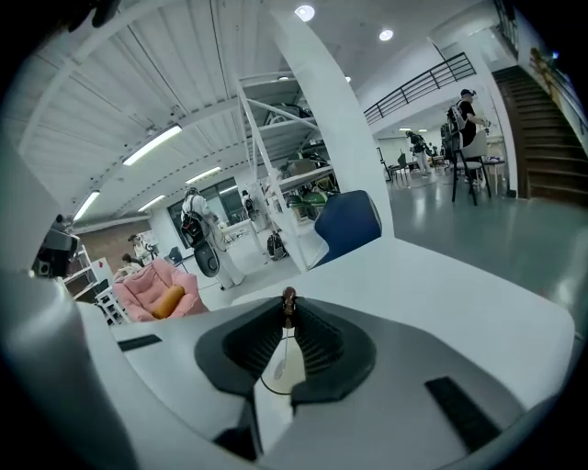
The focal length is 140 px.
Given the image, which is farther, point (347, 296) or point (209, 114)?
point (209, 114)

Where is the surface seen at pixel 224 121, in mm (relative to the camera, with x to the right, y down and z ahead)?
(-1463, -2394, 2351)

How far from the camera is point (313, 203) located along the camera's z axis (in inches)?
45.25

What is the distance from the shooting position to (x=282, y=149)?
58.44 inches

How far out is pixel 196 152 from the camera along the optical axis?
3028mm

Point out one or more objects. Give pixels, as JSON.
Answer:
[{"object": "spoon", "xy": [280, 365]}]

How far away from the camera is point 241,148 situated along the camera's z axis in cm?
390.6

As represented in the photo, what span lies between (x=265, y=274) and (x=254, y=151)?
1607mm

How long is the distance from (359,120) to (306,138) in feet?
2.518

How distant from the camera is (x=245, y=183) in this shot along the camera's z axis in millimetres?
4824

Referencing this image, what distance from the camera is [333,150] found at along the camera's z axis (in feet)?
2.831

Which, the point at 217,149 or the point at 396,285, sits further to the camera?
the point at 217,149

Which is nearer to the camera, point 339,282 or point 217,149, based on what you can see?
point 339,282

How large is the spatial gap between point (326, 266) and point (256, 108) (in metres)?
1.550

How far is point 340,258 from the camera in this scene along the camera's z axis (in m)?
0.476

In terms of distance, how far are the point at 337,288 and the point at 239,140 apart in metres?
4.555

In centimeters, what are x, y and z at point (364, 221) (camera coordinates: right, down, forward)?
(39.3, -5.9, 71.3)

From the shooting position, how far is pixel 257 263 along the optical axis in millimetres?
2459
